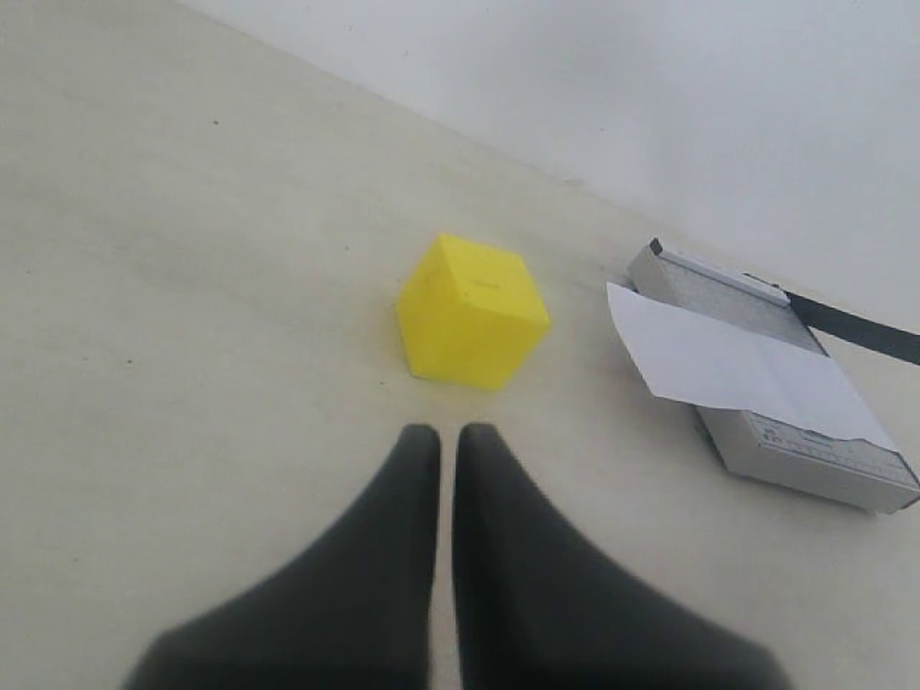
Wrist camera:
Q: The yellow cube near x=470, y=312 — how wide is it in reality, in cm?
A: 8.9cm.
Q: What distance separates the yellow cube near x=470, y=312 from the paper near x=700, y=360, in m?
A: 0.223m.
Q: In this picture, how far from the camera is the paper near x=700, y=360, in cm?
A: 50.5cm.
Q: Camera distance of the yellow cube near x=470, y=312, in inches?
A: 14.4in.
